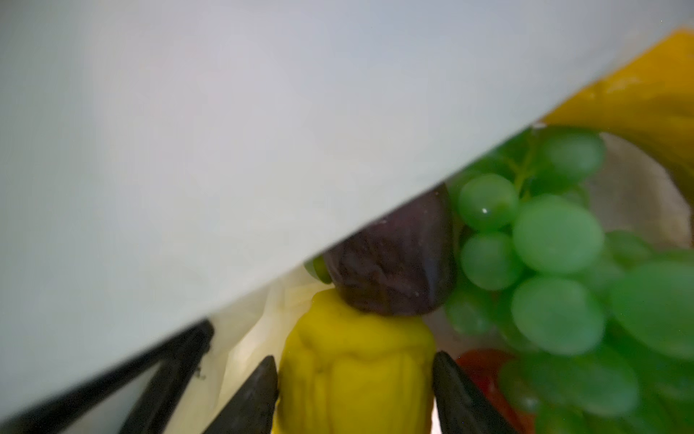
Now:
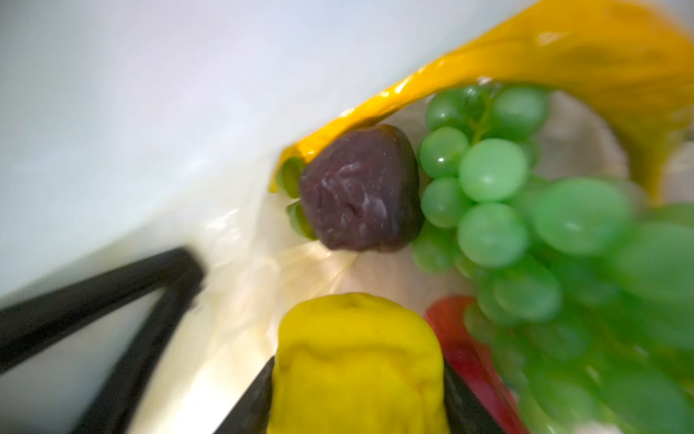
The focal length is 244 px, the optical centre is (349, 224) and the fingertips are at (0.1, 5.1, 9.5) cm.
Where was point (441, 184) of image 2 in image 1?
[486, 240]
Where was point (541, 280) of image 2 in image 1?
[617, 371]
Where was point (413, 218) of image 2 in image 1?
[449, 276]
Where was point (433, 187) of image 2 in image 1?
[476, 242]
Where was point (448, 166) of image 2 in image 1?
[493, 219]
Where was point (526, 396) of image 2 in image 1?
out of view
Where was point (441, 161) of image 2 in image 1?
[485, 212]
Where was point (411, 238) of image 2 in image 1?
[446, 297]
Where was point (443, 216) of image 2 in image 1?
[488, 278]
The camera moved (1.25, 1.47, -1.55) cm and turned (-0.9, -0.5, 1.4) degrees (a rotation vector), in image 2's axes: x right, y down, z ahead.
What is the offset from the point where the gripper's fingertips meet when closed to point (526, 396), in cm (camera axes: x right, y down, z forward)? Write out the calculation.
Same point in image 1: out of view, so can't triangulate
Depth ≈ 9.3 cm
Right of the camera ≈ 6.8 cm
Down from the camera ≈ 6.1 cm
From the fingertips = (right, down, depth) - fingertips = (6.8, 6.1, 9.3) - (0.1, 5.1, 9.5) = (6.7, 1.0, -0.2) cm
Would closing now pinch that exact spot? no
